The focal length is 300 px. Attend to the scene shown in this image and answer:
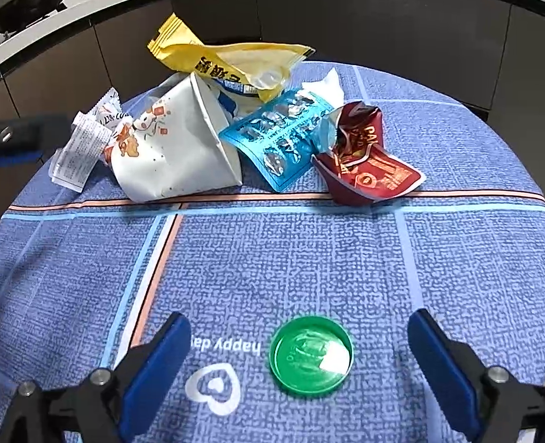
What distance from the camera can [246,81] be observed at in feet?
0.64

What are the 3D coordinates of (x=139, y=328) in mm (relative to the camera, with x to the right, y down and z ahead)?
(-75, 58, 146)

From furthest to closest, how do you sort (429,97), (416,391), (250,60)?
1. (429,97)
2. (250,60)
3. (416,391)

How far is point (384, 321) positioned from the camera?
0.429 ft

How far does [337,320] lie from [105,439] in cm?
11.4

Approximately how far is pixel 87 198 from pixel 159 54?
0.15 metres

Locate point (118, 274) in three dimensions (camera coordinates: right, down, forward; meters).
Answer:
(-0.100, 0.033, 0.174)

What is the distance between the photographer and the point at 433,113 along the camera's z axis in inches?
10.27

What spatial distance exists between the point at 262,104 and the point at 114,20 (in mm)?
828

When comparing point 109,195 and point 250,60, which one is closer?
point 250,60

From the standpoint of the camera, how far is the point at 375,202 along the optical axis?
6.91 inches

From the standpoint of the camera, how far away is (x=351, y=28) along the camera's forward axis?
645 mm

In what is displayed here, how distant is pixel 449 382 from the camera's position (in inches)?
2.65

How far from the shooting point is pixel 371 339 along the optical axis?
126 millimetres

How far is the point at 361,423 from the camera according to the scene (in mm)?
99

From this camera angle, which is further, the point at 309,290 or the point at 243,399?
the point at 309,290

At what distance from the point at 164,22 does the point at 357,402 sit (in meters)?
1.13

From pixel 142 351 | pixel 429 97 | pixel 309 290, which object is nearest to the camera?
pixel 142 351

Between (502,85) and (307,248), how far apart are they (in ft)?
2.44

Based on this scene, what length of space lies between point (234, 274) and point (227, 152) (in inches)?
3.14

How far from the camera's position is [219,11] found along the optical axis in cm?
77.0

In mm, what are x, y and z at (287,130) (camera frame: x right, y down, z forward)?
(11, -69, 219)

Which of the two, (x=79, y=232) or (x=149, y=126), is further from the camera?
(x=79, y=232)
